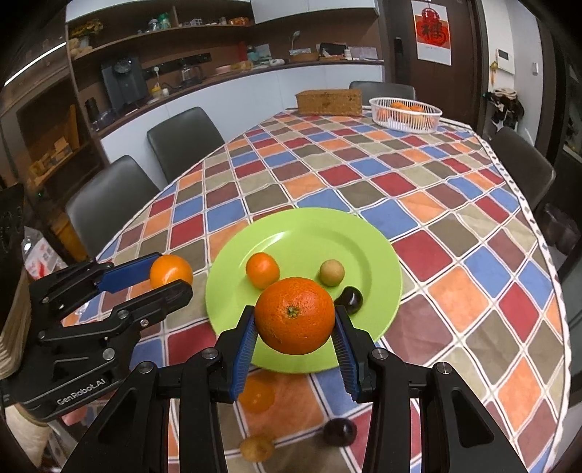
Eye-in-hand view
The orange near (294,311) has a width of 3.9 centimetres.
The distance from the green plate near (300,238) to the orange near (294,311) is 20.1 centimetres.
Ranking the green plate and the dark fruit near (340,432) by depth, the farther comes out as the green plate.
